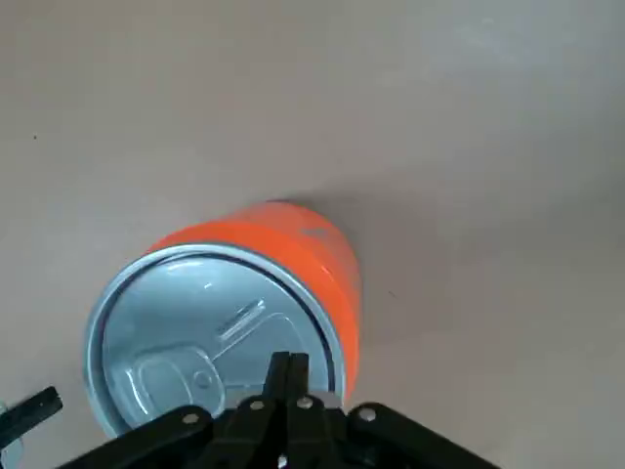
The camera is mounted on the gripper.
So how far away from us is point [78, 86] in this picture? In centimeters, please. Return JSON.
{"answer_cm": 40.9}
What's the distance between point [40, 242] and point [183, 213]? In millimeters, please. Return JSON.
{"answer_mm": 185}
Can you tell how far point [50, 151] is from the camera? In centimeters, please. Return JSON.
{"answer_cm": 42.5}
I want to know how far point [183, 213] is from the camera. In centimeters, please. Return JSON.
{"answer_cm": 41.6}
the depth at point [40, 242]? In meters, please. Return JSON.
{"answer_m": 0.444}
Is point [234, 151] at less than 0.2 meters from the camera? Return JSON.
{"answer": false}
